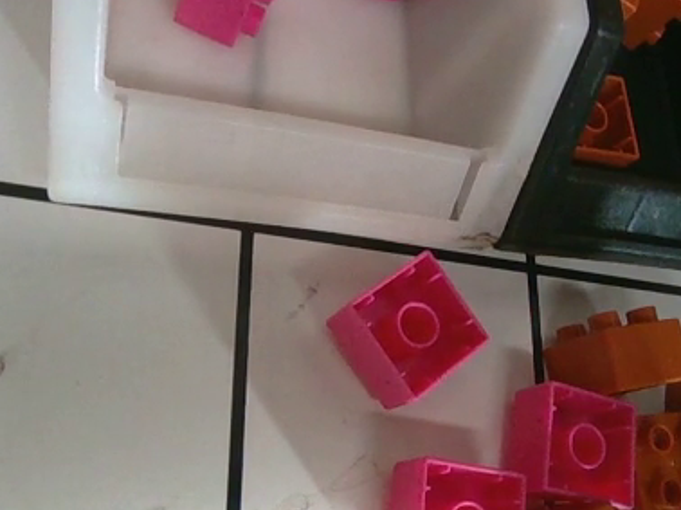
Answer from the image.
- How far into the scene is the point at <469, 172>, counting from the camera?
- 7.6in
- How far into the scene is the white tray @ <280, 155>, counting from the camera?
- 7.0in
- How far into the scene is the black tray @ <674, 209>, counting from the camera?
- 8.7in
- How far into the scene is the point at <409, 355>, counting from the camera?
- 7.7in
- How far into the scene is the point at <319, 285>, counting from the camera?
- 8.4in
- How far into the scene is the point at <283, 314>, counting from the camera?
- 8.2in
